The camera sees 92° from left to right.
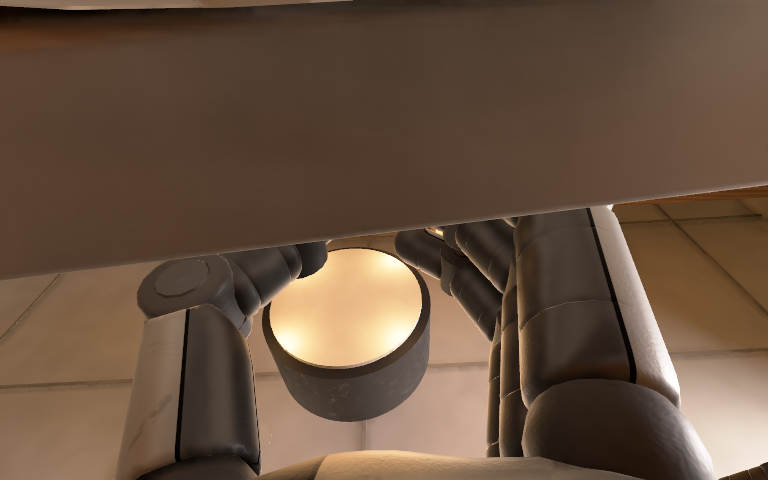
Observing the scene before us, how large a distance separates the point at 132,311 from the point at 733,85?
454.6 centimetres

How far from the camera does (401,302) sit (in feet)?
6.78

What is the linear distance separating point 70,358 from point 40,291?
4.115 feet

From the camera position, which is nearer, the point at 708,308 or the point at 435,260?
the point at 435,260

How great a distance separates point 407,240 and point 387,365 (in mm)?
1775

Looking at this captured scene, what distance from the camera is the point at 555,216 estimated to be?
67mm

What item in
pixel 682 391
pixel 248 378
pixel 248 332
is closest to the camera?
pixel 248 378

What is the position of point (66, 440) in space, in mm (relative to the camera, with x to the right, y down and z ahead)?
(-2373, 1499, 2771)

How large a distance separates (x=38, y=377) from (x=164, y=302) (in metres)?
4.44

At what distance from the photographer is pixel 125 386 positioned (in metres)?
3.08

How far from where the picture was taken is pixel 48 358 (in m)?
3.35

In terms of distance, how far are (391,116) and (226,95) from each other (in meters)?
0.01

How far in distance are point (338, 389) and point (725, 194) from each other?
3.72 m

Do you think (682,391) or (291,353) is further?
(682,391)

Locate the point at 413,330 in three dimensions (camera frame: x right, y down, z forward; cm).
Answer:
(15.5, 47.7, 195.4)

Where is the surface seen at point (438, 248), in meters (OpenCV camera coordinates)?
(0.020, 0.003, 0.133)

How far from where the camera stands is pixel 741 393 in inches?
107.49

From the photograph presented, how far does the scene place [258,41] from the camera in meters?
0.03

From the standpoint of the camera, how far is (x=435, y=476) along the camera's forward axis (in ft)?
0.12

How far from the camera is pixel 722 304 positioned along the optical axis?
3.35m

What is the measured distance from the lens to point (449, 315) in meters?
3.44

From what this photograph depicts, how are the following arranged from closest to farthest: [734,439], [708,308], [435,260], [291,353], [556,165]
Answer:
[556,165]
[435,260]
[291,353]
[734,439]
[708,308]

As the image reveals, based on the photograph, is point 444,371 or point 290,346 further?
point 444,371
